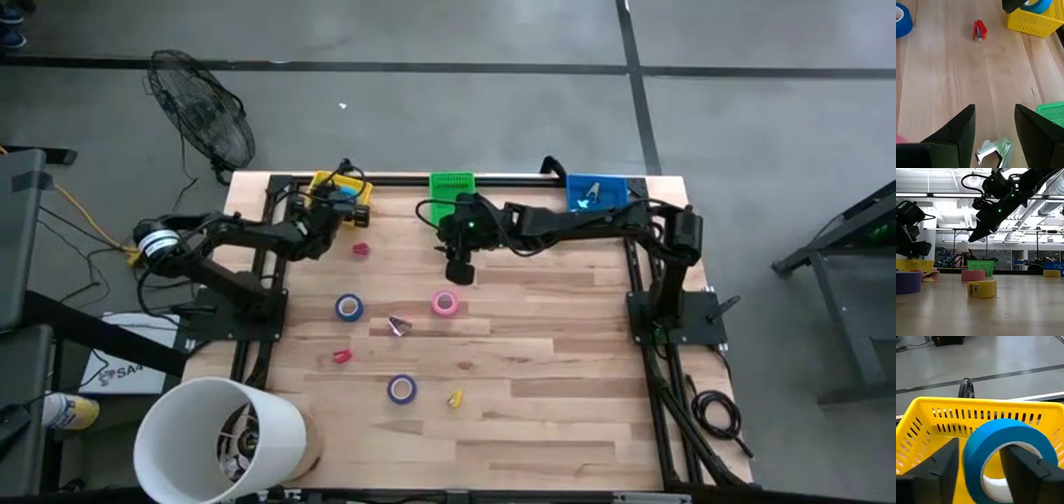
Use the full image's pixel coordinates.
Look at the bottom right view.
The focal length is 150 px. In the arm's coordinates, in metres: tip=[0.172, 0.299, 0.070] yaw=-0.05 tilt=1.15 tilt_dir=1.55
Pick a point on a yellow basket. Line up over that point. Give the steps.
Yellow basket: at (927, 410)
Going straight down, the gripper lands at: (980, 447)
Offset right in the image: about -0.057 m
Offset up in the image: about 0.072 m
Image right, in the arm's axes = (cos(yaw), sin(yaw)) = (cos(-0.05), sin(-0.05)) = (0.999, -0.050)
Image up, in the arm's axes = (-sin(yaw), cos(yaw)) = (0.050, 0.999)
Move = offset right * image right + offset up * image up = -0.057 * (0.999, -0.050) + 0.072 * (0.050, 0.999) = (-0.053, 0.075) m
Goal = tip + move = (0.172, 0.299) + (-0.053, 0.075) = (0.119, 0.374) m
Distance to move = sqrt((-0.053)^2 + 0.075^2) = 0.092 m
Lined up before moving (within 0.02 m)? 0.092 >= 0.02, so no
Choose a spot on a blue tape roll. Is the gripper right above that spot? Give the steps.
Blue tape roll: at (1011, 431)
Going straight down, the gripper lands at: (980, 447)
Offset right in the image: about 0.018 m
Offset up in the image: about -0.008 m (measured parallel to the ground, though from here the point appears above the landing spot)
Image right, in the arm's axes = (cos(yaw), sin(yaw)) = (cos(-0.05), sin(-0.05)) = (0.999, -0.050)
Image up, in the arm's axes = (-sin(yaw), cos(yaw)) = (0.050, 0.999)
Move = offset right * image right + offset up * image up = 0.018 * (0.999, -0.050) + (-0.008) * (0.050, 0.999) = (0.018, -0.009) m
Goal = tip + move = (0.172, 0.299) + (0.018, -0.009) = (0.190, 0.290) m
Distance to move = sqrt(0.018^2 + (-0.009)^2) = 0.02012 m
Lined up (within 0.02 m)? 0.02012 >= 0.02, so no
